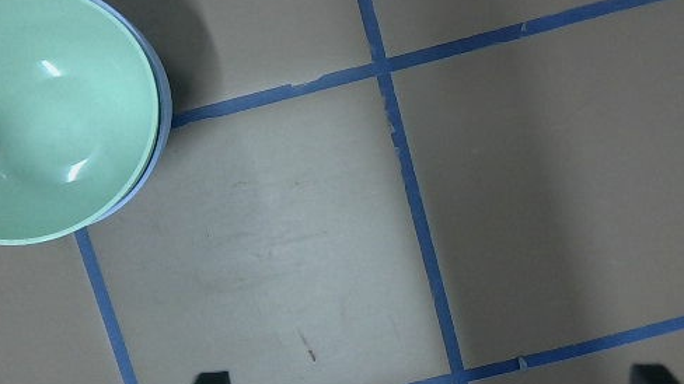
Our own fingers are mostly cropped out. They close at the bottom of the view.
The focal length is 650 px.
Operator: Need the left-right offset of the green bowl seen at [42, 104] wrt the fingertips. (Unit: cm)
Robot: left by 23.8 cm
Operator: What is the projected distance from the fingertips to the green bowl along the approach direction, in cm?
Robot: ~28.7 cm
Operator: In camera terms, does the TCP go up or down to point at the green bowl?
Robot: up
